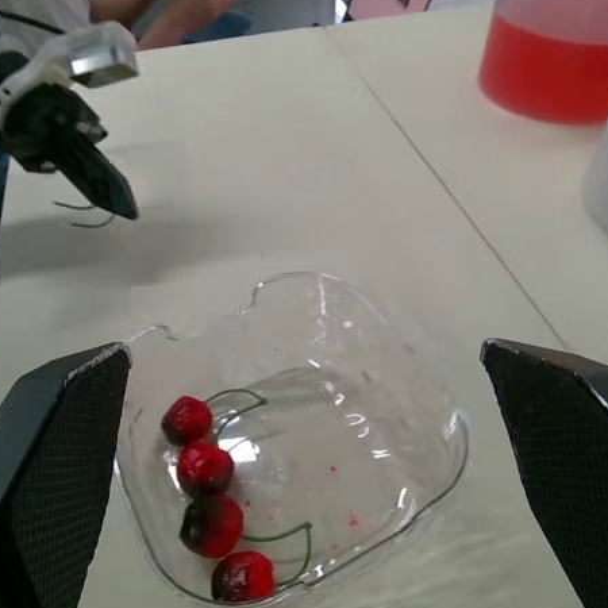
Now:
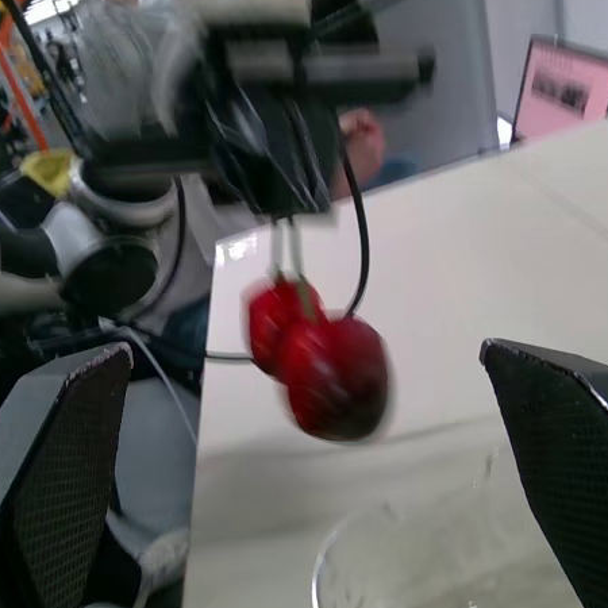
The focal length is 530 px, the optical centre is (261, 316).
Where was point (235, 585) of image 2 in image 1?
hidden
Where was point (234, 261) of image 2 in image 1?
hidden
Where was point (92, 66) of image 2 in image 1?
out of view
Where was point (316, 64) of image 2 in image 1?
out of view
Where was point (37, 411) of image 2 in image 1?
on the gripper
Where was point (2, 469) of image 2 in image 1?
on the gripper
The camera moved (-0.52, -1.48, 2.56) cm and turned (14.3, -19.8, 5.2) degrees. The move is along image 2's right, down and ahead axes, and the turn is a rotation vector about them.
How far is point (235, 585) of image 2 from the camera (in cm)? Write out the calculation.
In image 1: hidden, so can't triangulate
Estimated depth ≈ 32.1 cm
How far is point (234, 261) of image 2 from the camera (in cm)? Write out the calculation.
In image 1: hidden, so can't triangulate
Estimated depth ≈ 69.0 cm
